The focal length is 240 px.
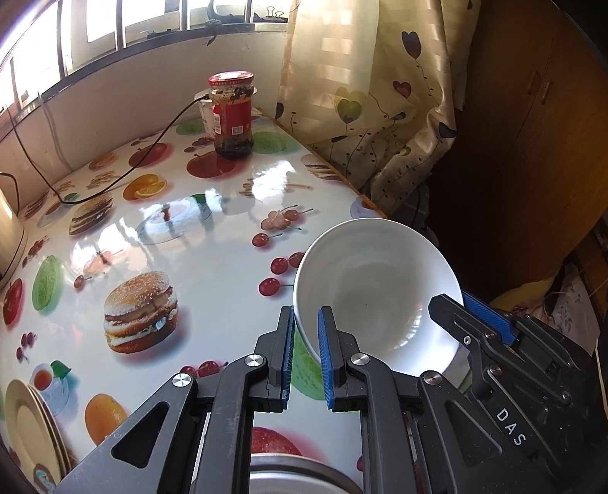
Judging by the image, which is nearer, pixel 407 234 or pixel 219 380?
pixel 219 380

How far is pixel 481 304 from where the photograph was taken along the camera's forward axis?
0.397 feet

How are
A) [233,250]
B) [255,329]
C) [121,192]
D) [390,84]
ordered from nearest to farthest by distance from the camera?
[255,329] < [233,250] < [121,192] < [390,84]

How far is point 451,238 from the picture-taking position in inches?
32.67

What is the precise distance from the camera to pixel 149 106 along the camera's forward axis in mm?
359

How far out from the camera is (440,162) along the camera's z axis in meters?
0.745

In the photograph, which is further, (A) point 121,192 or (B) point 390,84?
(B) point 390,84

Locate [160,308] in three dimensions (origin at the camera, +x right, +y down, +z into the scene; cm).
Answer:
(-14.0, 5.9, 19.4)

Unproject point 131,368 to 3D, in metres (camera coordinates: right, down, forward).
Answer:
(-0.160, 0.110, 0.153)

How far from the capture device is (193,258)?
0.761 ft

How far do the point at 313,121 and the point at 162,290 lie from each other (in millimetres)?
425

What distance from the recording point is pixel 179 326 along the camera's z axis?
18.7 centimetres

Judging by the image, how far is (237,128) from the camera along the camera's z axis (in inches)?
12.20

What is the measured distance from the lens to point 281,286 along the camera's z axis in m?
0.225

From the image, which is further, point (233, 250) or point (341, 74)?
point (341, 74)

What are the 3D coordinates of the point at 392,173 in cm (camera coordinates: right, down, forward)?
(19.1, -16.0, 46.9)

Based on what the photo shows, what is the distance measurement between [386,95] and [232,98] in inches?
13.66

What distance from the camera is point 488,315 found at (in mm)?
114

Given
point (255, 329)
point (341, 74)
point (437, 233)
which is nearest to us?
point (255, 329)

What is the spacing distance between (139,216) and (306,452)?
1.075ft

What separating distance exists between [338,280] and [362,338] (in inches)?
1.77

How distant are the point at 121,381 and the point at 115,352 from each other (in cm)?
3.0

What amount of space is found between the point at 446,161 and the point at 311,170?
2.232 ft
